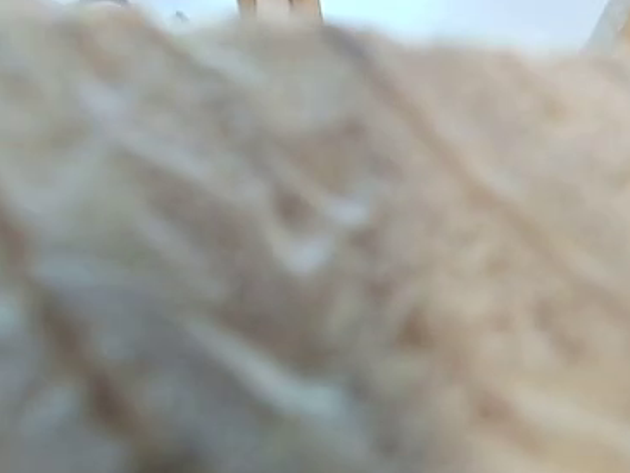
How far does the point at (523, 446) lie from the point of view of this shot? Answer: 55 mm
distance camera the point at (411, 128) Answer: 65 mm
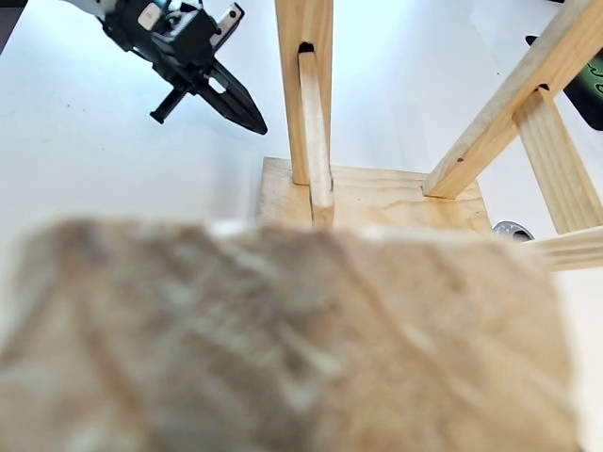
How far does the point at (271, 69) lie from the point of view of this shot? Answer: 379 mm
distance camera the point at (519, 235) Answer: 316 mm
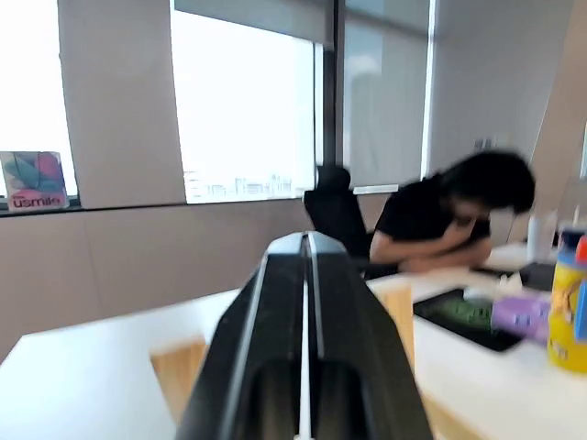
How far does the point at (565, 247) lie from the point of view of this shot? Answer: 458 mm
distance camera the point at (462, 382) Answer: 450 mm
